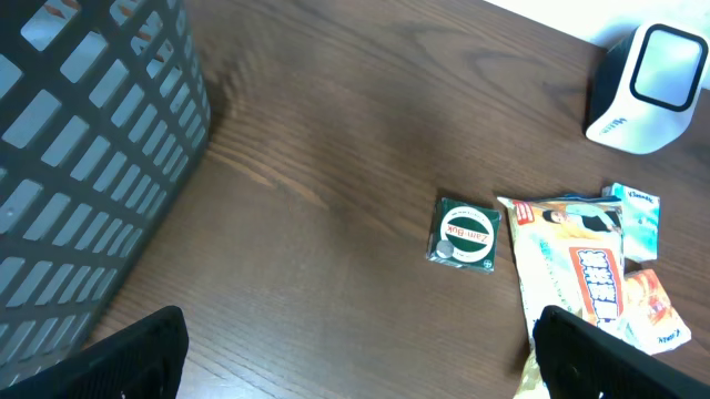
Depth-wise, along the approach, the green packet at (464, 226) lies in front of the fingers by 24.0 cm.
The lateral correction needed for the green packet at (464, 226) is to the right.
